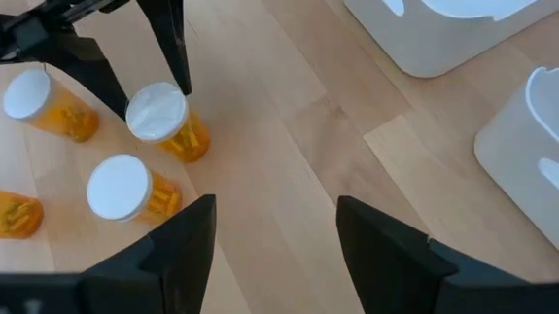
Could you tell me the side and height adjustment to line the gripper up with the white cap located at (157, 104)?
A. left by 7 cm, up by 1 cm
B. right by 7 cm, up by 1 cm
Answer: A. left by 7 cm, up by 1 cm
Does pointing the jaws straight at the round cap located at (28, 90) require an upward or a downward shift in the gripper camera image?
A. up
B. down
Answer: A. up
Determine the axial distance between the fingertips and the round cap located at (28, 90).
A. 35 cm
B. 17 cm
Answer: B. 17 cm
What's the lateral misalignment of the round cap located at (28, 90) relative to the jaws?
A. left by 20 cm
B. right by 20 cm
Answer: A. left by 20 cm
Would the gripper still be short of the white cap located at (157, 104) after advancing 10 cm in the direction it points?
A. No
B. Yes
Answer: B. Yes
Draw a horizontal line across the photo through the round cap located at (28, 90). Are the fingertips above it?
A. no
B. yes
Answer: A. no
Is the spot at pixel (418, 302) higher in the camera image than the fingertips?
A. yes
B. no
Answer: B. no
